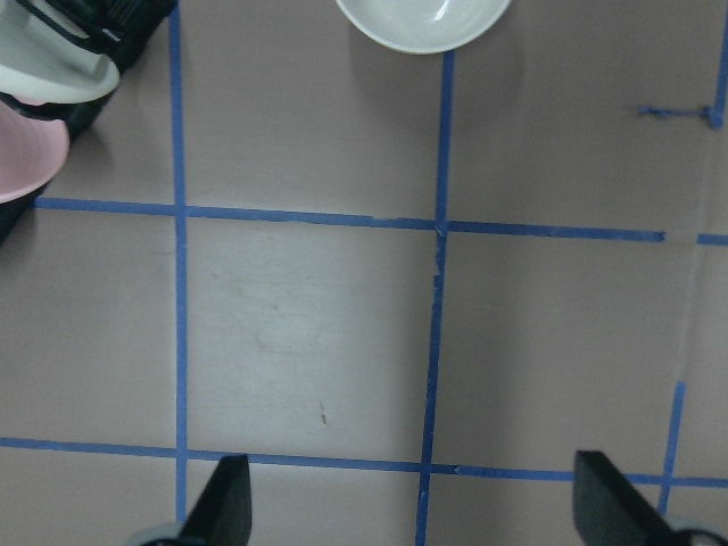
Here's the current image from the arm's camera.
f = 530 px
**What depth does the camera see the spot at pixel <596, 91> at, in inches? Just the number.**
18.4

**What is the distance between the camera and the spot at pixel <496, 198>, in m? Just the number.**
0.483

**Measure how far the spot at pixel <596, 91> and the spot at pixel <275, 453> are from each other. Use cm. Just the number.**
45.1

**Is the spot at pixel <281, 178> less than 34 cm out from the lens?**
no

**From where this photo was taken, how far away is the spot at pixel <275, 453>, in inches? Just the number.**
20.5

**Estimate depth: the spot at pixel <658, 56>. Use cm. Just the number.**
46.3

